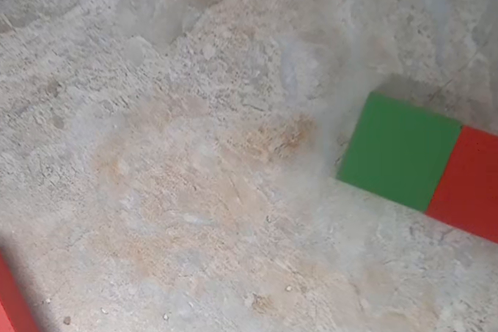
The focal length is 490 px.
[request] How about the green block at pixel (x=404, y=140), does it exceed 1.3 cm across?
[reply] Yes.
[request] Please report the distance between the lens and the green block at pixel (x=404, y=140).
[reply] 166 mm.
